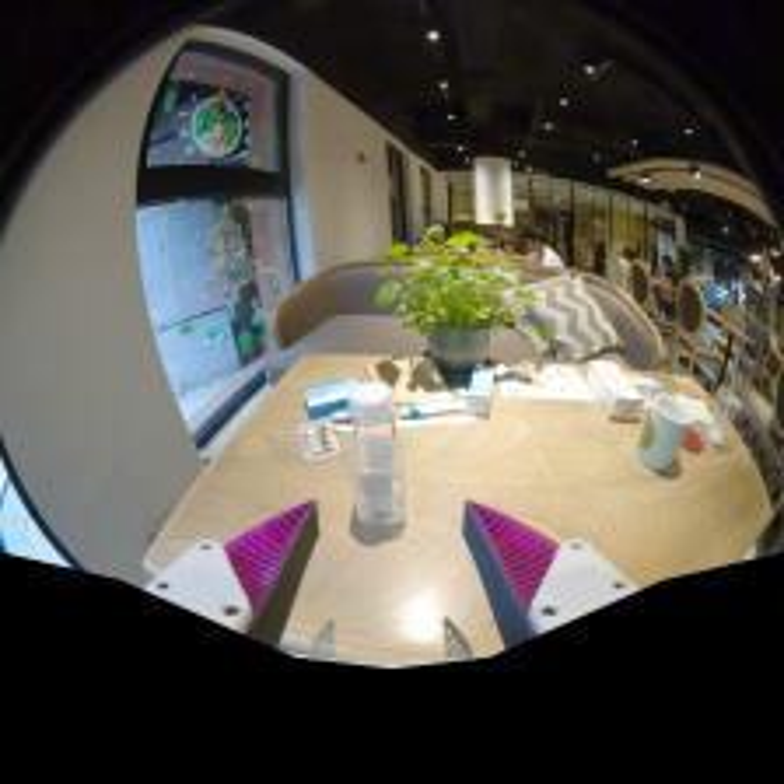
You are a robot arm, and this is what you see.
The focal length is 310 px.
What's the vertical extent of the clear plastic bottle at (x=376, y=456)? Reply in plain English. It stands 16.2 centimetres high.
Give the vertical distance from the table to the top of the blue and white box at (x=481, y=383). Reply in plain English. It reaches 4.1 centimetres.
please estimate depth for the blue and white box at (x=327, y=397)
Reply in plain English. I'd say 52.8 centimetres.
